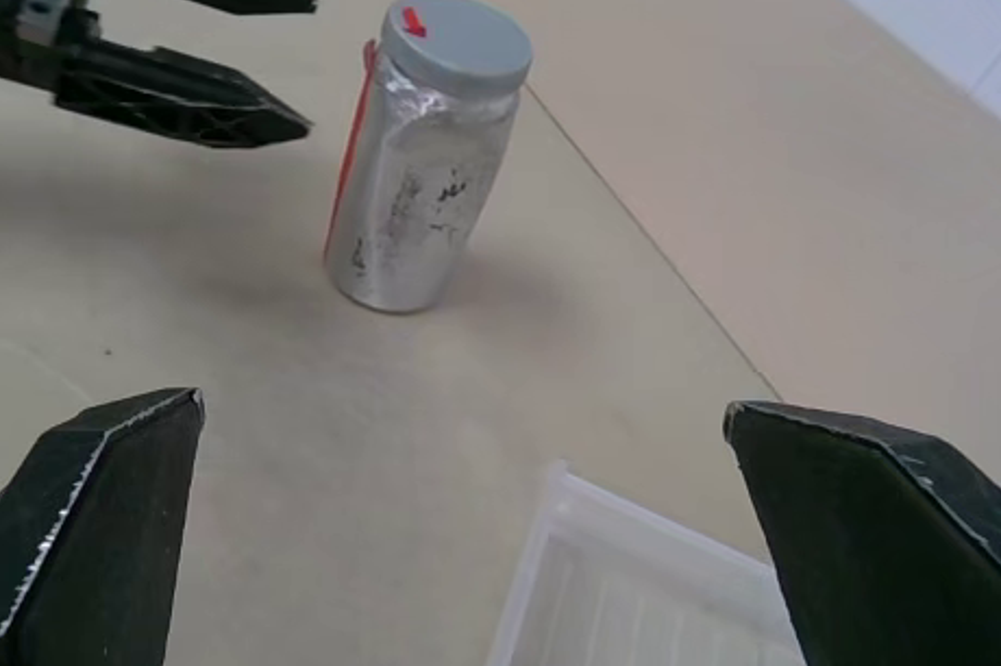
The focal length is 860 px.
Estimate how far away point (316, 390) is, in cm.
30.5
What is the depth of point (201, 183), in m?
0.36
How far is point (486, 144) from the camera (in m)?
0.29
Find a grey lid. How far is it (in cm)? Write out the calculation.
Pixel: (464, 48)
Edge pixels: (386, 22), (526, 69)
Span in the image = sqrt((526 - 386)**2 + (69 - 22)**2) = 148 px
Actual span ~ 4.7 cm
Distance from the camera = focal length * actual span / span in the image = 860 * 4.7 / 148 = 27.3 cm
